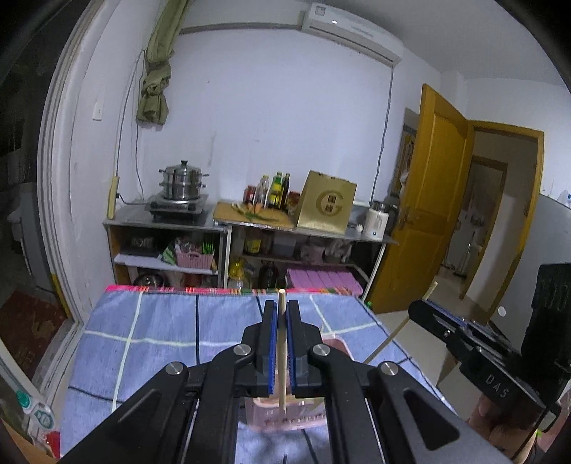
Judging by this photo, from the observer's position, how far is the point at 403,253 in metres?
1.53

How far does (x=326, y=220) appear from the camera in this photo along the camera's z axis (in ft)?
4.09

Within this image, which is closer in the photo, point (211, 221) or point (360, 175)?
point (211, 221)

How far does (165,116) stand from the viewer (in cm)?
114.6

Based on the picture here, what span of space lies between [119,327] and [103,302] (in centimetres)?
10.7

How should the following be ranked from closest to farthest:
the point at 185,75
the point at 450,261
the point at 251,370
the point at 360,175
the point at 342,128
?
the point at 251,370 → the point at 185,75 → the point at 342,128 → the point at 360,175 → the point at 450,261

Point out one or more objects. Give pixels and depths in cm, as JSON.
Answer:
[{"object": "cloth-covered table", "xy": [161, 339], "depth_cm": 39.1}]

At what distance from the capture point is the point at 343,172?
1589 mm

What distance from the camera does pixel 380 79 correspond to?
50.03 inches

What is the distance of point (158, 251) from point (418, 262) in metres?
1.99

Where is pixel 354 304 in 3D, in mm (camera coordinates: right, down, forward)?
(227, 176, 657)

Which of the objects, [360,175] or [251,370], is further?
[360,175]

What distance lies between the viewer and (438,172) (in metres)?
1.31

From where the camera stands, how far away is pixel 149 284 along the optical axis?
1.26 meters

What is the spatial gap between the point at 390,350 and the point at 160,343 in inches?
21.81

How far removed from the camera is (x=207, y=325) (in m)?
0.47

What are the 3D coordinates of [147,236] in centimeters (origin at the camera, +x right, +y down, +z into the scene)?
(-82.7, -7.9, 115.6)

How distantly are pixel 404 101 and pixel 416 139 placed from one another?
1.841ft
